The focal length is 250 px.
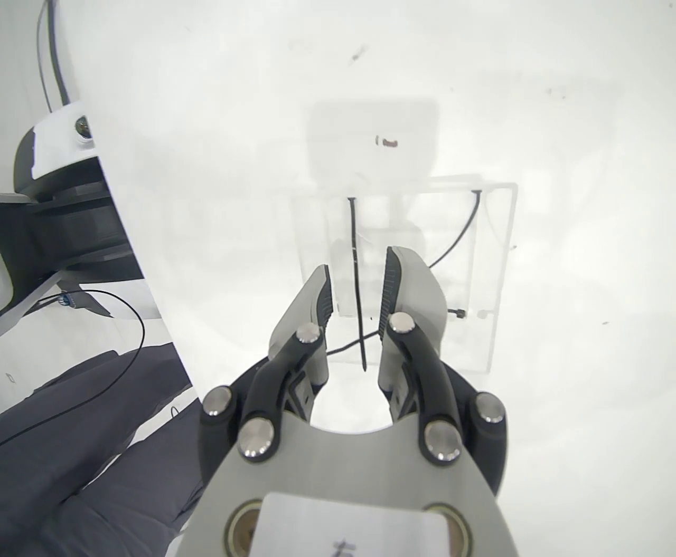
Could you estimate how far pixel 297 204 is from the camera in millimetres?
156

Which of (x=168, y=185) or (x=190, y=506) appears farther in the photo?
(x=190, y=506)

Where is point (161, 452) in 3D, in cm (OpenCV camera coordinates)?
(-38.5, 38.4, 48.5)

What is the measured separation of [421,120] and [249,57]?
0.100m

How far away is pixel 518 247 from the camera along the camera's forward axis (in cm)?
13.8

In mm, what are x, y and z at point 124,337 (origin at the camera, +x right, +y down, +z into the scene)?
(-1276, 397, 1365)

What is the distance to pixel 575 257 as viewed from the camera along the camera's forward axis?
5.23 inches

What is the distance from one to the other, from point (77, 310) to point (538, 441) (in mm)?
2074

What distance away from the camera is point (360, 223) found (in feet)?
0.500

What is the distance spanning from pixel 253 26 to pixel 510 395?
0.913 feet

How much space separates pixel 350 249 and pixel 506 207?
88 mm

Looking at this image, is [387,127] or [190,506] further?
[190,506]

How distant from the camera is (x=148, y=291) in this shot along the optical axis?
660 mm

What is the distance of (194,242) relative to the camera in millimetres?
183

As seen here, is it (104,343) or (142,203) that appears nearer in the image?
(142,203)

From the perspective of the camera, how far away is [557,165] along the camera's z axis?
0.392 ft

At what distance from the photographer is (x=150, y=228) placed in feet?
0.606
